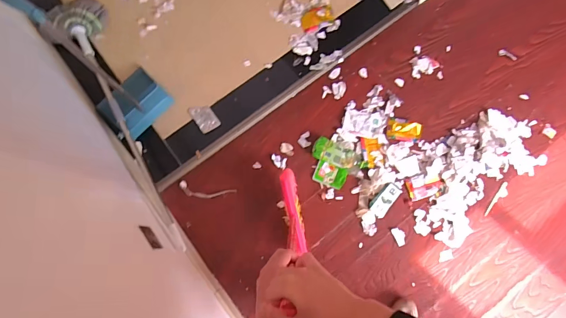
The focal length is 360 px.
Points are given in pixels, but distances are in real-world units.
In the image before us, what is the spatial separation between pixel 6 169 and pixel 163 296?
1.639 ft

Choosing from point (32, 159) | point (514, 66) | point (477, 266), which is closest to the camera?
point (32, 159)

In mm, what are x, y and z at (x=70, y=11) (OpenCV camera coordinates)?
(-834, -579, 1449)

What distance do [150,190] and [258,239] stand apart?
0.439 metres

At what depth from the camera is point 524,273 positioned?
131.0cm

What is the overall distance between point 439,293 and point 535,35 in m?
1.165

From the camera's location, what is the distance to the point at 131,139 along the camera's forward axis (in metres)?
1.363

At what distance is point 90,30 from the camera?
58.38 inches

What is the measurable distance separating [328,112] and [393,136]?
0.913 feet

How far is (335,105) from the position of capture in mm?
1471

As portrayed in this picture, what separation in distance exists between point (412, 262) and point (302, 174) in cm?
53.9

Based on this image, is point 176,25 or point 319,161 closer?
point 319,161

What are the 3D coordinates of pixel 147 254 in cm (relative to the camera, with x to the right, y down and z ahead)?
(-38.3, 27.2, 101.6)

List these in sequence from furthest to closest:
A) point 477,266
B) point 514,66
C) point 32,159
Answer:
point 514,66 → point 477,266 → point 32,159

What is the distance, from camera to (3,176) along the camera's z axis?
2.526ft

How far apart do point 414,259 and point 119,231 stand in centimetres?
103.1

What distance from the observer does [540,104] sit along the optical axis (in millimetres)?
1462

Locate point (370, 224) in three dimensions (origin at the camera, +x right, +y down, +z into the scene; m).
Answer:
(0.336, 0.251, 1.359)

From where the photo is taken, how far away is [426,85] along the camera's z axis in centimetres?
149.1

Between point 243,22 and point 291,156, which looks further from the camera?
point 243,22

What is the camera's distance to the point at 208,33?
1558mm

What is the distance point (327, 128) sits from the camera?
1.451 meters
